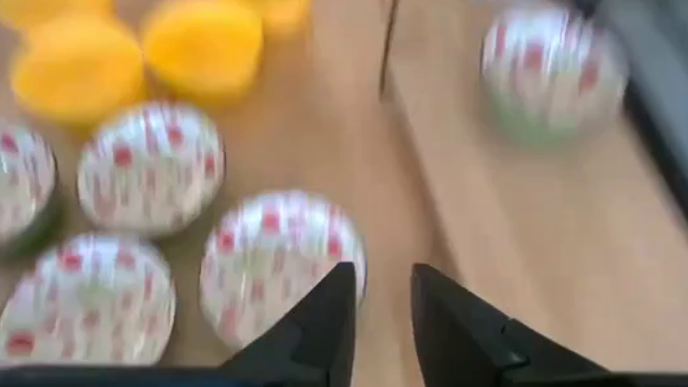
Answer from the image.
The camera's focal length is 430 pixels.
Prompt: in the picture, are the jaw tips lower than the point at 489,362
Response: No.

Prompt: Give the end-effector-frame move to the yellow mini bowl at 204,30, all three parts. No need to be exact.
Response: Reaching the yellow mini bowl at 204,30 means the fingers travel 16 cm to the left, 8 cm up and 40 cm forward.

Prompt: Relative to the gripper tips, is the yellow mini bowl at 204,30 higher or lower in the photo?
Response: The yellow mini bowl at 204,30 is higher in the photo.

